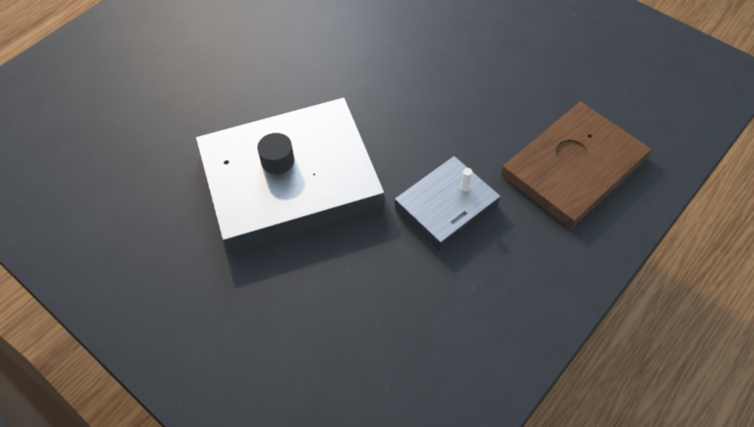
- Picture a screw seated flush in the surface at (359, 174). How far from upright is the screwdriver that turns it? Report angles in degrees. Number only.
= 0
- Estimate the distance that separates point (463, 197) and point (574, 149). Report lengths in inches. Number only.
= 7
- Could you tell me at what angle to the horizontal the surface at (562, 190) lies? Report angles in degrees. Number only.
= 0
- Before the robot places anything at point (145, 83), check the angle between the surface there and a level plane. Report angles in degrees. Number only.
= 0
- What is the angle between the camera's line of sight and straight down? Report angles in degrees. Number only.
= 33
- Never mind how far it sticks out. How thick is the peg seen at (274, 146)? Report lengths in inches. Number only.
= 2
